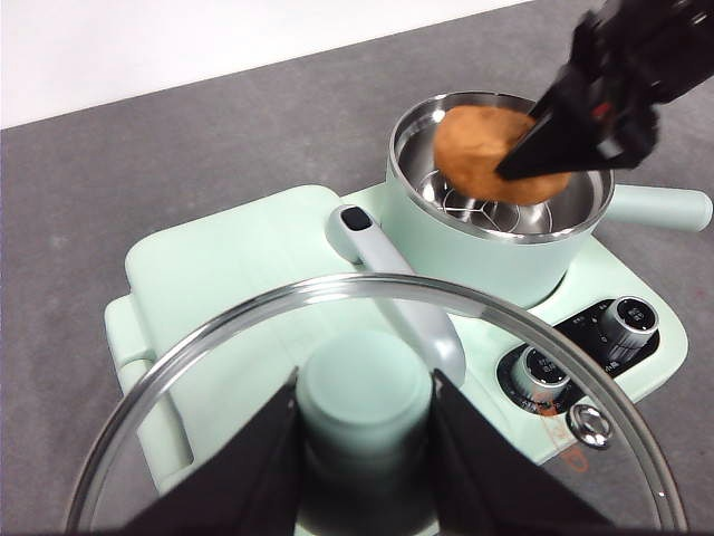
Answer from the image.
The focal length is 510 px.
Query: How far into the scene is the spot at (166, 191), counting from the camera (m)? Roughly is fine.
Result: 0.52
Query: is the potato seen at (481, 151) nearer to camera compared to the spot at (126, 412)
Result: no
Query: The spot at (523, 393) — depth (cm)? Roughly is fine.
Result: 33
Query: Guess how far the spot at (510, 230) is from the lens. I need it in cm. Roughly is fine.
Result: 40
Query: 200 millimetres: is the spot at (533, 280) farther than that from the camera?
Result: yes
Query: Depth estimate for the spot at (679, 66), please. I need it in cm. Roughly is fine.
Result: 27
